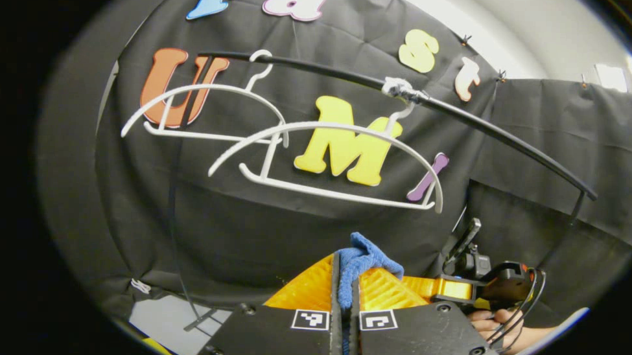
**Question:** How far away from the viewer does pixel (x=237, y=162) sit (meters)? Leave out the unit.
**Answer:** 0.586

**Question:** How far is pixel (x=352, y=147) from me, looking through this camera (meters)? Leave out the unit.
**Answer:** 0.665

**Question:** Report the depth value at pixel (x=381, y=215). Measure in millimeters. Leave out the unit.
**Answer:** 759

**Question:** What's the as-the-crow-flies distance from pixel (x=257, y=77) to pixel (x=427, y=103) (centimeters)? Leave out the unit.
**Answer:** 27.3

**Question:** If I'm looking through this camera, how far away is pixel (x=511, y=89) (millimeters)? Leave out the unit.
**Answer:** 607

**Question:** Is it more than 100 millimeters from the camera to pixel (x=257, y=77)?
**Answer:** Yes.

